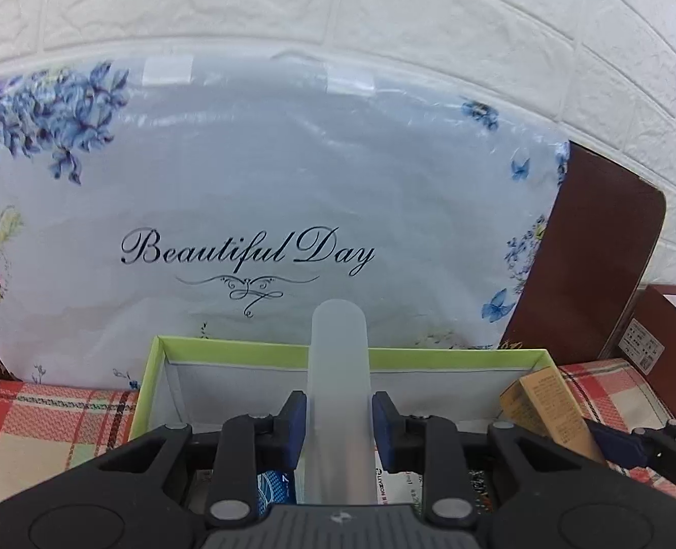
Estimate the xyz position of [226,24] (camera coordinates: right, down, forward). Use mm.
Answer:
(-67, -153, 184)

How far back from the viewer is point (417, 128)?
8.73 inches

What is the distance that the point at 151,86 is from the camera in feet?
0.573

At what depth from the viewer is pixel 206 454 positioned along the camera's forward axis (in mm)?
84

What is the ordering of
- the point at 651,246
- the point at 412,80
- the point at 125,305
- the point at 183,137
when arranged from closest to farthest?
the point at 183,137 < the point at 412,80 < the point at 125,305 < the point at 651,246

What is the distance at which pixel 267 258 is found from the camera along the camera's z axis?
0.244 metres

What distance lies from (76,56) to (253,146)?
140mm

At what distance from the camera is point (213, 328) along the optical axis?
0.264 meters

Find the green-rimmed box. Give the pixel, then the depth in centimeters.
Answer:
[223,345], 21.3 centimeters

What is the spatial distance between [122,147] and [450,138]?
20.3 cm

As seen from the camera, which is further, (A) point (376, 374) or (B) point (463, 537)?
(A) point (376, 374)

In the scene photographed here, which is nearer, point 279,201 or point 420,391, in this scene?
point 279,201

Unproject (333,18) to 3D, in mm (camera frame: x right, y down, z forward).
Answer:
(-3, -160, 195)

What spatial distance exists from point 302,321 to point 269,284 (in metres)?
0.041

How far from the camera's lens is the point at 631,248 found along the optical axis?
1.064 ft

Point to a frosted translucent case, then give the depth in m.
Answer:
(341, 370), 0.152 m

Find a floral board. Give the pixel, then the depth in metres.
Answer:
[254, 193], 0.221 metres

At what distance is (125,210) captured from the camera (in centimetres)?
20.5

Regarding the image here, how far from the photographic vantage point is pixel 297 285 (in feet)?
0.850

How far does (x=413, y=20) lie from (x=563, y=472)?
0.828ft
